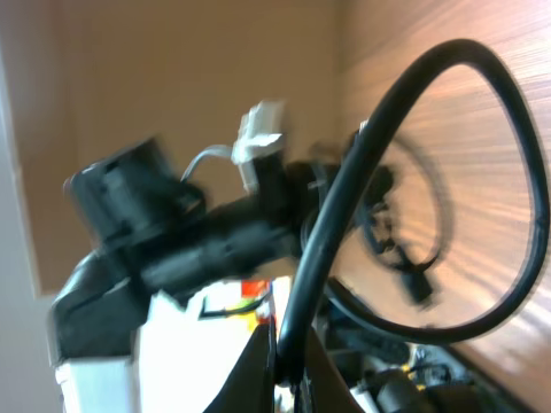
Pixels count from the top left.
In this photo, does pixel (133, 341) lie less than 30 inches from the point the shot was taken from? Yes
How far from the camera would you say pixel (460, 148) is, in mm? Depth: 492 millimeters.
